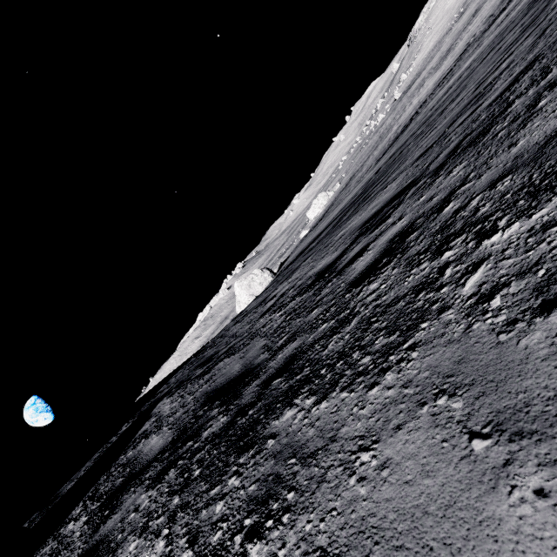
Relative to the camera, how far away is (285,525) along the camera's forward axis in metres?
1.04

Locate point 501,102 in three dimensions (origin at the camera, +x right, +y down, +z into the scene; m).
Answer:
(3.12, -2.46, 3.89)

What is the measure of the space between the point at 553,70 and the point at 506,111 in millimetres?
501

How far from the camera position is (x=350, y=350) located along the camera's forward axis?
182cm

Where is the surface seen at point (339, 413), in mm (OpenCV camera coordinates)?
(293, 646, 1329)

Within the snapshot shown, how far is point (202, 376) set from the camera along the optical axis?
227 inches

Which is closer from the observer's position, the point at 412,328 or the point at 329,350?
the point at 412,328

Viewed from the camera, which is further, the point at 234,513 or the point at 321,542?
the point at 234,513

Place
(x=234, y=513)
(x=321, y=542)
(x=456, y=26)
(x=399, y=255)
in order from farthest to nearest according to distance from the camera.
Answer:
(x=456, y=26), (x=399, y=255), (x=234, y=513), (x=321, y=542)

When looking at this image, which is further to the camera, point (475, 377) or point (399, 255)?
point (399, 255)

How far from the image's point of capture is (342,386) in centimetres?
151

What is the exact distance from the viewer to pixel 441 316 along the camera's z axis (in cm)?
135

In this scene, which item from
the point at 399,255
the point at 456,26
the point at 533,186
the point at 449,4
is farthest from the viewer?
the point at 449,4

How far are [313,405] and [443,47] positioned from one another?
71.5 m

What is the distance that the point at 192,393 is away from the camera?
16.5 ft

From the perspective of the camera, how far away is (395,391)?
1.16 m

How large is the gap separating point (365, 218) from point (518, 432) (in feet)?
18.3

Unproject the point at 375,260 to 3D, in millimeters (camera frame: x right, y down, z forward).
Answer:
(1036, -190, 2973)

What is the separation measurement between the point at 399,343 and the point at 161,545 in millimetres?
1777

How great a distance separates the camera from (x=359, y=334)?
75.4 inches

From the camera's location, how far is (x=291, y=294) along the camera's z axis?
19.2 feet

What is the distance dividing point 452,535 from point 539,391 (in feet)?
1.39

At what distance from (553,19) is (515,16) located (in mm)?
15032
